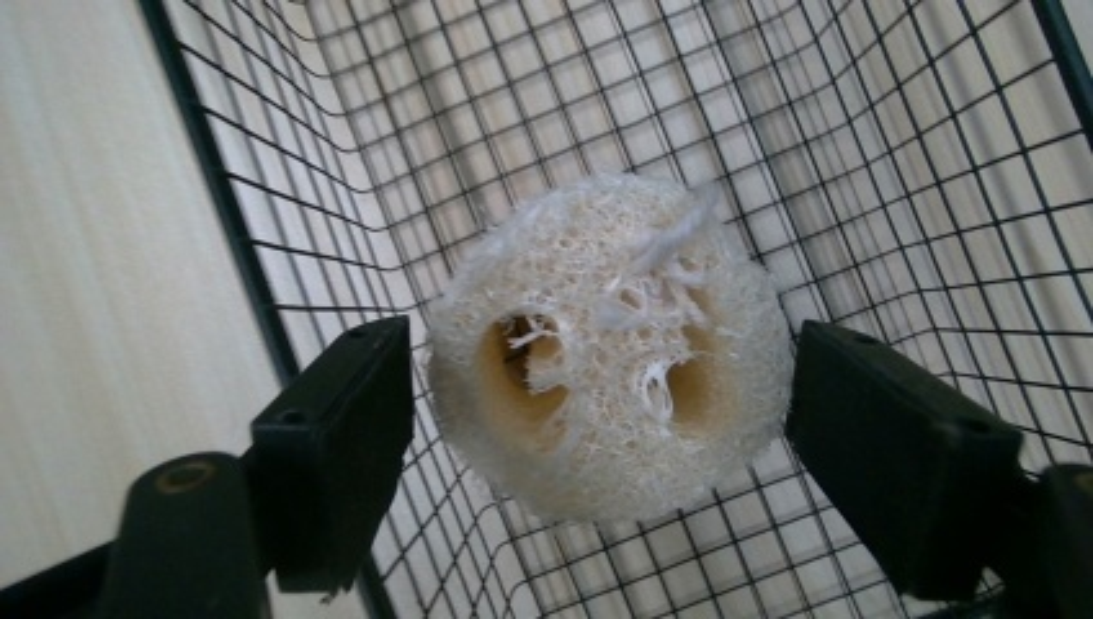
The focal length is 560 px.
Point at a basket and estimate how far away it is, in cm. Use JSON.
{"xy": [475, 91], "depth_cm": 17.6}
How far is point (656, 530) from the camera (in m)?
0.174
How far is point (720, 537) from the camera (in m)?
0.173
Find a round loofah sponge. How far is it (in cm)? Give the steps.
Location: (612, 364)
Endpoints: (508, 220), (706, 494)
Span in pixels = √((706 − 508)² + (494 − 220)²) = 338 px
Actual span ≈ 5.9 cm
Distance from the camera = focal length × actual span ÷ span in pixels = 560 × 5.9 ÷ 338 = 9.8 cm
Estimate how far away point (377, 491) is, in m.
0.079
